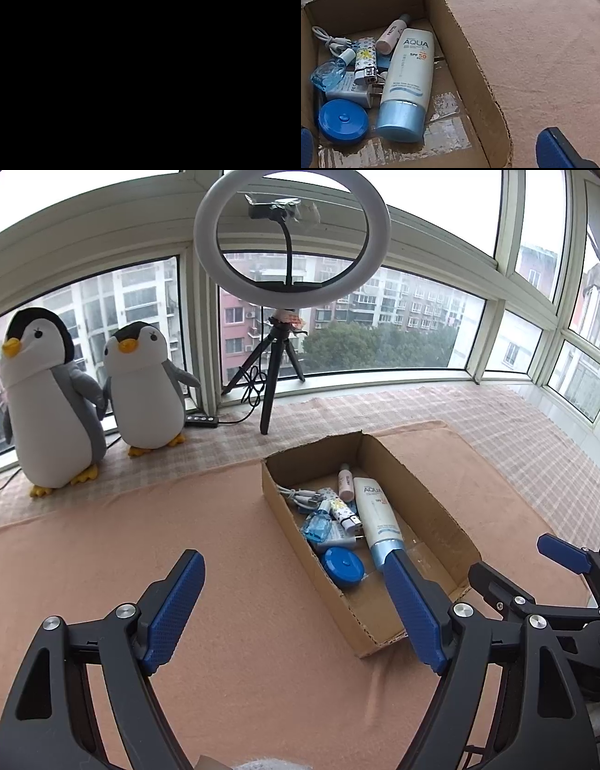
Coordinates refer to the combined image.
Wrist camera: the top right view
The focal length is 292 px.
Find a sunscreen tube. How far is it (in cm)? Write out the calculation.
Pixel: (410, 83)
Edge pixels: (385, 82), (431, 89)
Size in the image = sqrt((431 - 385)^2 + (89 - 82)^2) = 47 px
True size ≈ 4.5 cm
Distance = focal length * true size / size in the image = 292 * 4.5 / 47 = 28.0 cm
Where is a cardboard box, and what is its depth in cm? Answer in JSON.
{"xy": [488, 97], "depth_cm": 23.4}
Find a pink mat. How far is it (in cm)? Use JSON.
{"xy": [563, 60], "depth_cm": 33.1}
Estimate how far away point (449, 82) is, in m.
0.315
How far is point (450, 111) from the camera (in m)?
0.287
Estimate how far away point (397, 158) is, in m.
0.251
